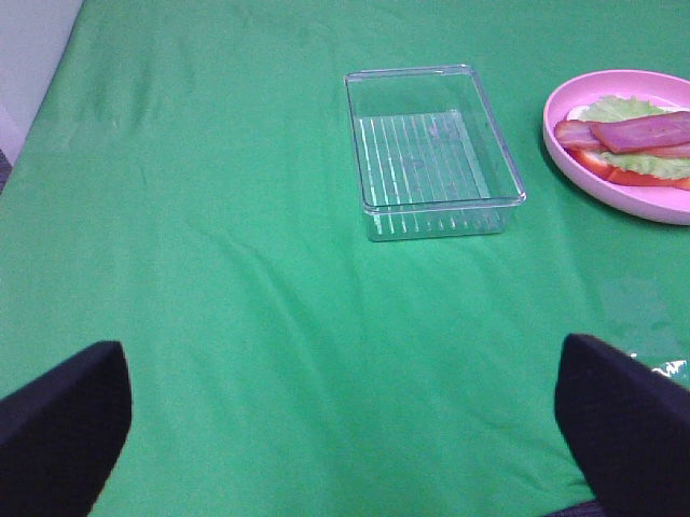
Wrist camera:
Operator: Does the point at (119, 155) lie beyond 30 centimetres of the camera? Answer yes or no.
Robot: Yes
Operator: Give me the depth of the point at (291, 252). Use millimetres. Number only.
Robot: 454
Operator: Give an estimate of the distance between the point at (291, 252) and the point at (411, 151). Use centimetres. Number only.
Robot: 17.2
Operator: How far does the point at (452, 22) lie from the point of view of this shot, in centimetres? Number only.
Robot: 70.1
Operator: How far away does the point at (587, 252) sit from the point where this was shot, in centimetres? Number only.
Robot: 45.4
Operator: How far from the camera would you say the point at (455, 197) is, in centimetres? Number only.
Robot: 49.5
